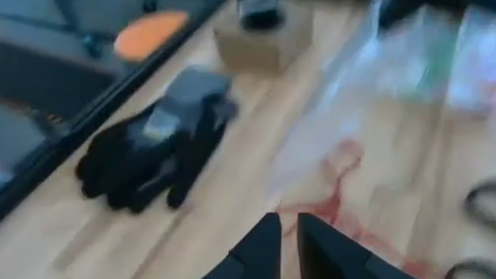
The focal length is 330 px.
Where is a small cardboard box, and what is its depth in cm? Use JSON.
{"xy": [262, 51], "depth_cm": 44.8}
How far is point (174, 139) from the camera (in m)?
0.397
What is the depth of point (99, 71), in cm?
201.4
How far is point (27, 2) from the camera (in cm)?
279.9
